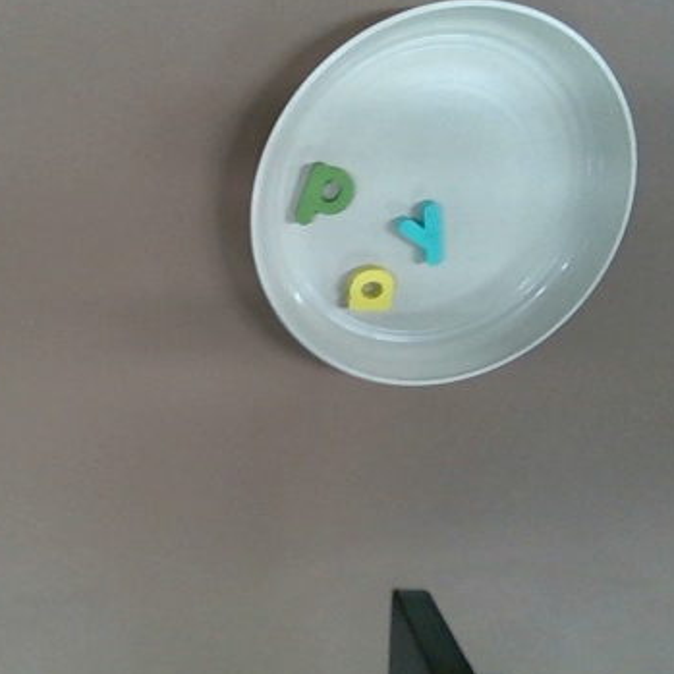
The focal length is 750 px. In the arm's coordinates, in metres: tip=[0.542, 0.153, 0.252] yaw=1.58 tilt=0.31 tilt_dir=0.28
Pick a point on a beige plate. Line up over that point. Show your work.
Beige plate: pixel (570, 253)
Going straight down, the gripper lands at: (157, 251)
Error right in the image ≈ 0.223 m
Error up in the image ≈ -0.006 m
Image right, in the arm's axes = (cos(yaw), sin(yaw)) = (cos(1.58), sin(1.58)) = (-0.009, 1.000)
Image up, in the arm's axes = (-sin(yaw), cos(yaw)) = (-1.000, -0.009)
Move = error right × image right + error up × image up = 0.223 × (-0.009, 1.000) + (-0.006) × (-1.000, -0.009) = (0.004, 0.223) m
Goal = tip + move = (0.542, 0.153) + (0.004, 0.223) = (0.546, 0.376) m
Length of the move = √(0.004² + 0.223²) = 0.223 m
Lined up already (within 0.02 m)? 0.223 ≥ 0.02, so no
